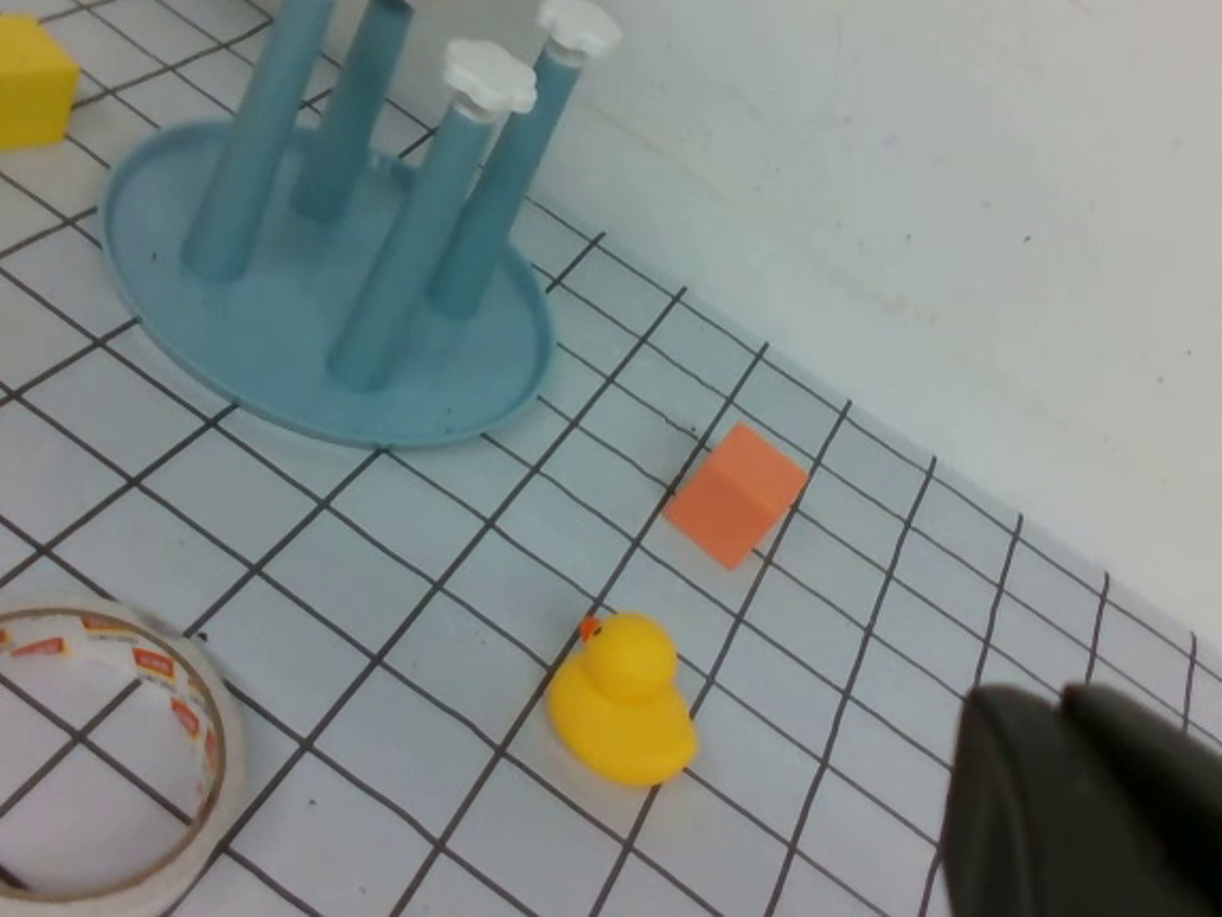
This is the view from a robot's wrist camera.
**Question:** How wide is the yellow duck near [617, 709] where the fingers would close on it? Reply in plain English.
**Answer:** The breadth of the yellow duck near [617, 709] is about 4.1 centimeters.

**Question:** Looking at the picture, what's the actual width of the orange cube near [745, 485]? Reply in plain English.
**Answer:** The real width of the orange cube near [745, 485] is roughly 4.7 centimeters.

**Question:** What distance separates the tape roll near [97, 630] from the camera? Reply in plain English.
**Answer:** The camera depth at the tape roll near [97, 630] is 35.2 centimeters.

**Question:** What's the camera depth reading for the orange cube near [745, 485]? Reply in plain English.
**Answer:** The estimated depth of the orange cube near [745, 485] from the camera is 48.2 centimeters.

